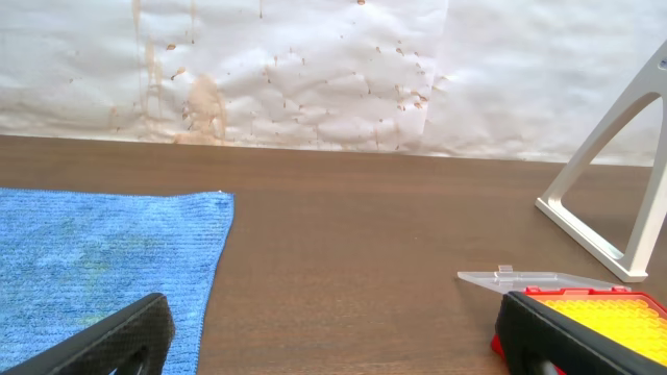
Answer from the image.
So how far away from us is point x=551, y=281 in this picture? Round it.
37 centimetres
Give the 3D distance separating point x=108, y=88 and point x=298, y=20. Round it.
32 centimetres
At what distance from the camera does point x=198, y=79 appear? Round it.
55 centimetres
